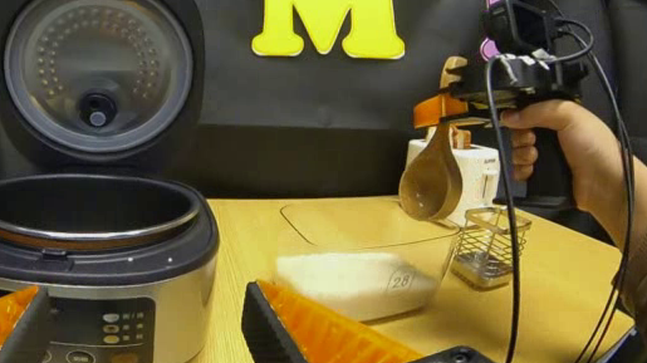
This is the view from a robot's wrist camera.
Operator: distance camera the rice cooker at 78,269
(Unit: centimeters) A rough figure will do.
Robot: ~19cm.
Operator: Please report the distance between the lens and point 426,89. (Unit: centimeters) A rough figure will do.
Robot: ~86cm.
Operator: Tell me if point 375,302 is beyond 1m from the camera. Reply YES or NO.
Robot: NO.
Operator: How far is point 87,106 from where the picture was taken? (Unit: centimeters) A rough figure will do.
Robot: ~34cm.
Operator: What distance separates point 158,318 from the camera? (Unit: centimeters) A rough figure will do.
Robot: ~23cm.
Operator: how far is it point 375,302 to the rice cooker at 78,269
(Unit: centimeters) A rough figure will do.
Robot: ~30cm.
